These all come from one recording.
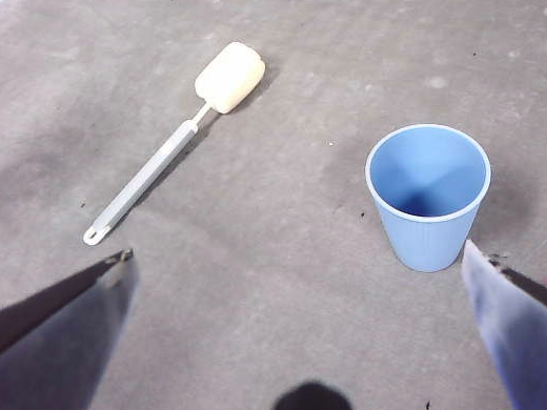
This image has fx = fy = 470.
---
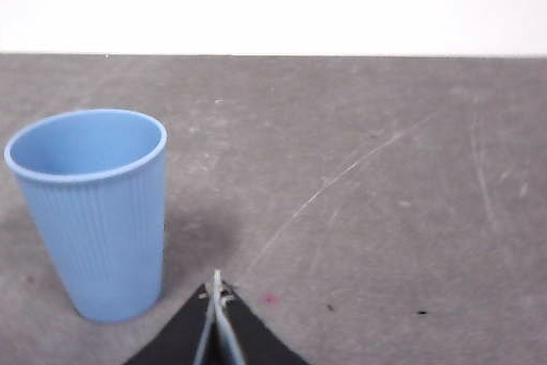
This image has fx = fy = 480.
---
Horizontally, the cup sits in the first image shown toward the right.
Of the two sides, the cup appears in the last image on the left.
